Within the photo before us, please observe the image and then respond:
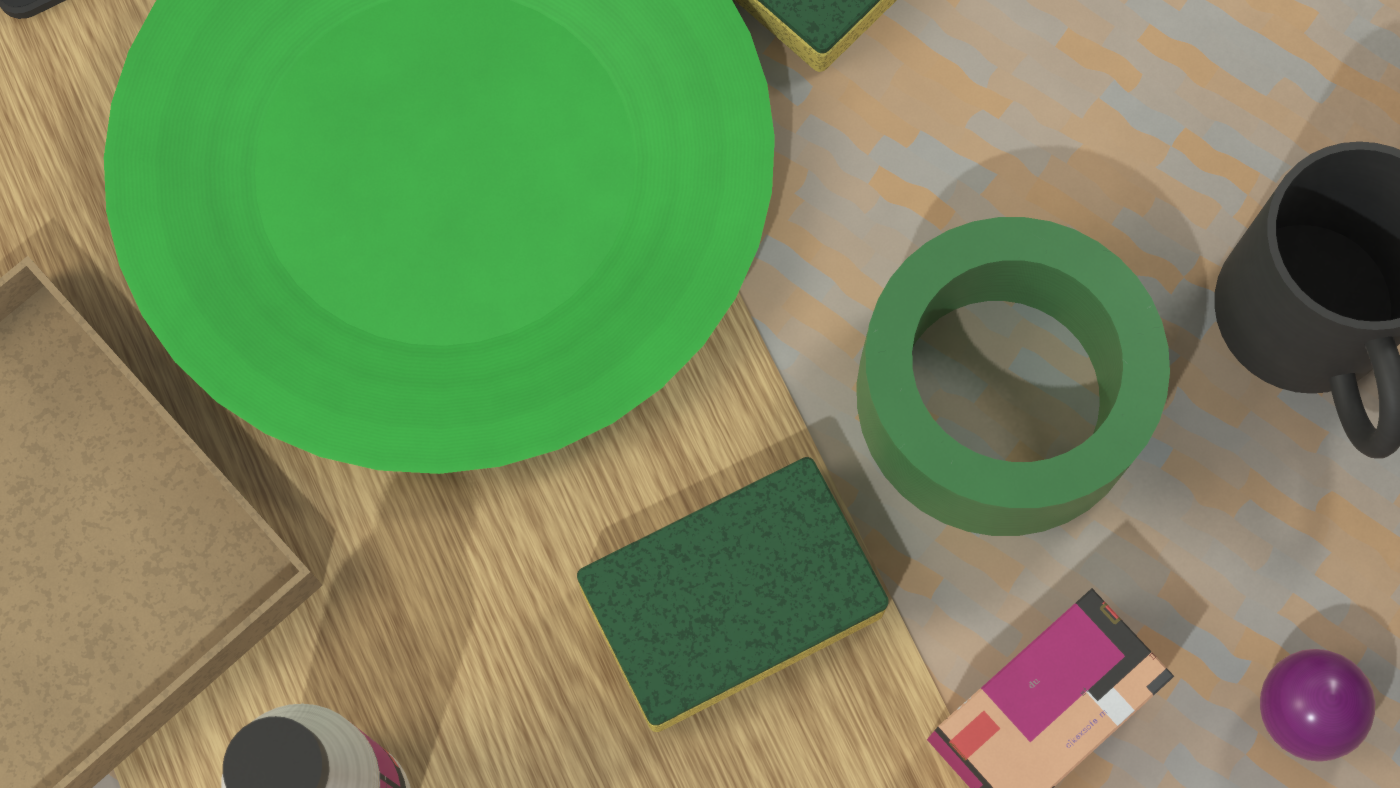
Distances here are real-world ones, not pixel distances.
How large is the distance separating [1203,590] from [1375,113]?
0.207 meters

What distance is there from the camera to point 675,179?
0.842 m

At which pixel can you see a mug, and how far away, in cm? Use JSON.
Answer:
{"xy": [1338, 272], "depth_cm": 83.8}

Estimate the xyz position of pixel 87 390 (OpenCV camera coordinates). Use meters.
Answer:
(-0.233, -0.001, 0.826)

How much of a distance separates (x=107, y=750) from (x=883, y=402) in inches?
11.86

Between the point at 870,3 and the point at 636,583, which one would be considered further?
the point at 870,3

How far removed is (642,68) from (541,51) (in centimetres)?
4.1

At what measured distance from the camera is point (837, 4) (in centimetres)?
84.6

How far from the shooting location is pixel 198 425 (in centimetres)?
82.5

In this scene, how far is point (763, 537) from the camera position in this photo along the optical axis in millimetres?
786

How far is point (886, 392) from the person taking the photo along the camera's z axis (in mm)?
779

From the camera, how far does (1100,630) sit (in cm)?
76.1

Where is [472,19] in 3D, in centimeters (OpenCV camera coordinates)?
(-9.1, -14.9, 86.6)

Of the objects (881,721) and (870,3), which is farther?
(870,3)

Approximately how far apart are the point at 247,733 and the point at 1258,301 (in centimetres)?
38.7

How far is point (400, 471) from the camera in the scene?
0.798 metres

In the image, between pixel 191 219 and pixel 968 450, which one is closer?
pixel 968 450

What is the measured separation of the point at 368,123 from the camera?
85.4 cm
